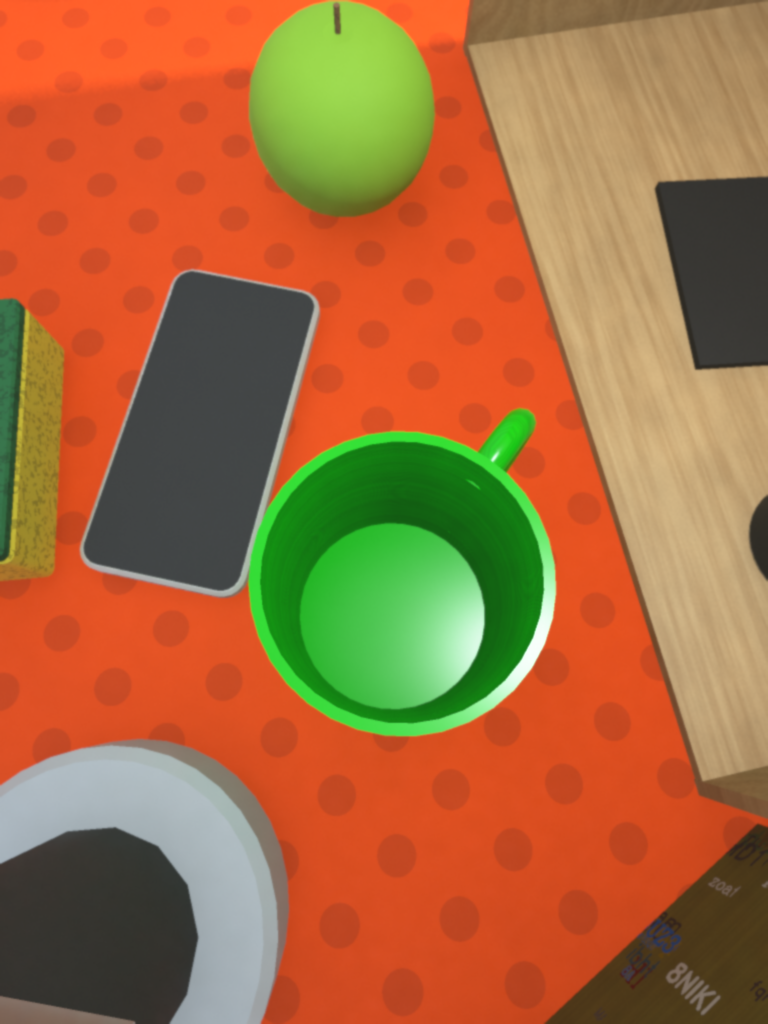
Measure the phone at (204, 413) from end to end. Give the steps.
Physical span ≈ 14.3 cm
Opposite edges: (158, 584), (241, 279)
Span in the image = √((241 − 158)² + (584 − 279)²) = 316 px
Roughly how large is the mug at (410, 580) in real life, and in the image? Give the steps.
Physical span ≈ 8.0 cm
Opposite edges: (251, 608), (552, 557)
Span in the image = √((552 − 251)² + (608 − 557)²) = 305 px
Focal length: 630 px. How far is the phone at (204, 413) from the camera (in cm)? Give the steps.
Depth = focal length × physical span ÷ span in the image = 630 × 14.3 ÷ 316 = 28.5 cm
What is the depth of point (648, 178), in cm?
31.2
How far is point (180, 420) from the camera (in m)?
0.27
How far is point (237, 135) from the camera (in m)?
0.32
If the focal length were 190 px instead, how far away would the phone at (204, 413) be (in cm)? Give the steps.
Depth = focal length × physical span ÷ span in the image = 190 × 14.3 ÷ 316 = 8.6 cm
